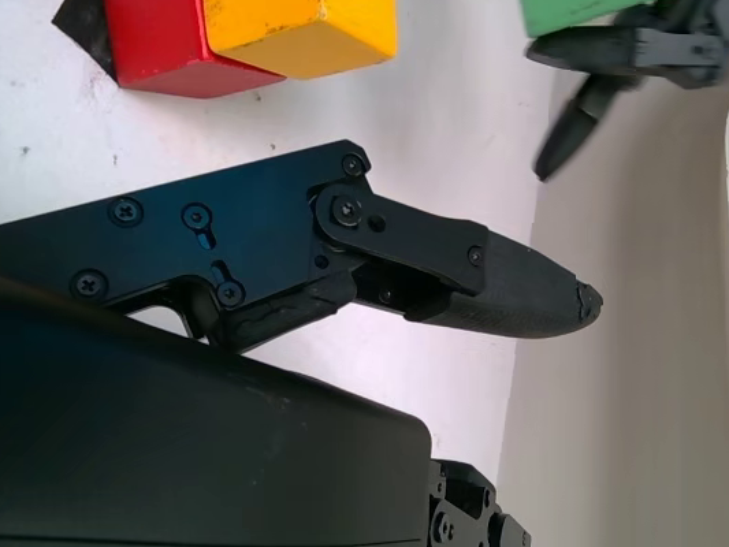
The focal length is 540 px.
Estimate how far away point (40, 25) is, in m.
0.176
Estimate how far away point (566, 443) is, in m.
0.772
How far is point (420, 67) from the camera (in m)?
0.443
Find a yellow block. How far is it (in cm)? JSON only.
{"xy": [293, 18], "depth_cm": 16.1}
